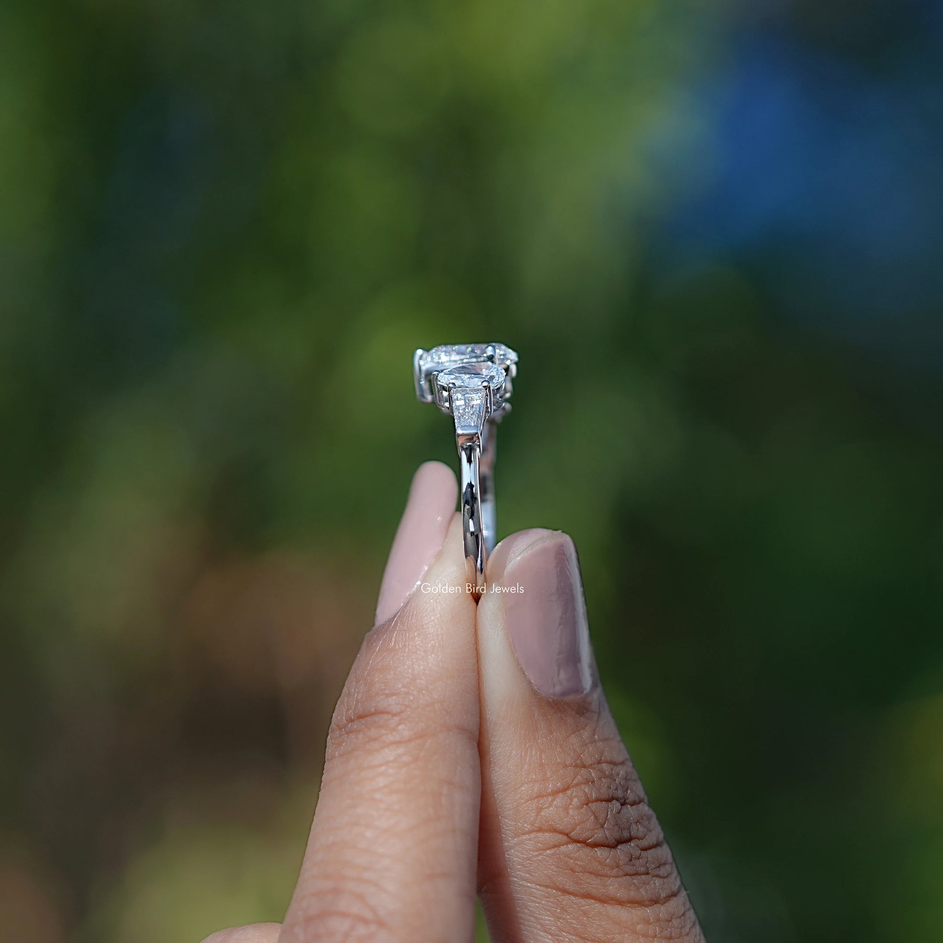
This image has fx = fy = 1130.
the sparkling gemstone seen at 464,357 observed depth: 10.7 cm
depth to the surface at 424,686: 9.1 cm
the ring seen at 475,431 distance from viewpoint: 10.0 cm
